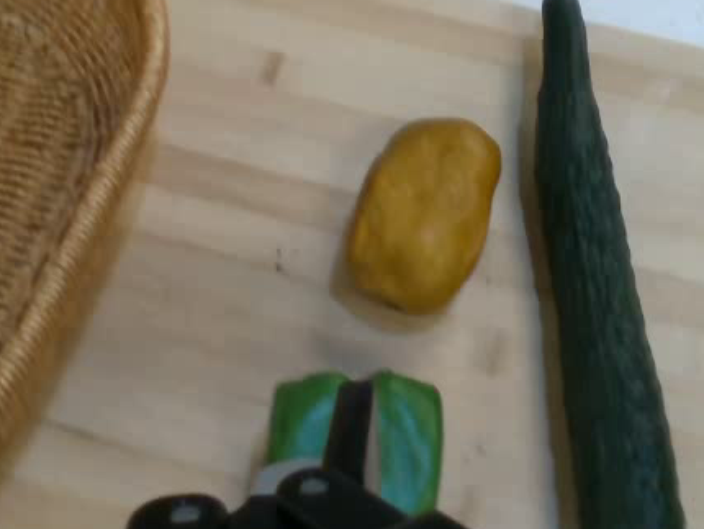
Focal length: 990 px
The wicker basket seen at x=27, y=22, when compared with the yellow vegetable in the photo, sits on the left.
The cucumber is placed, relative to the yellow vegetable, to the right in this shot.
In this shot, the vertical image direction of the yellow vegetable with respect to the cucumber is up.
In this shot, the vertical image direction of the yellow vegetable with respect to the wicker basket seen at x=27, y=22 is down.
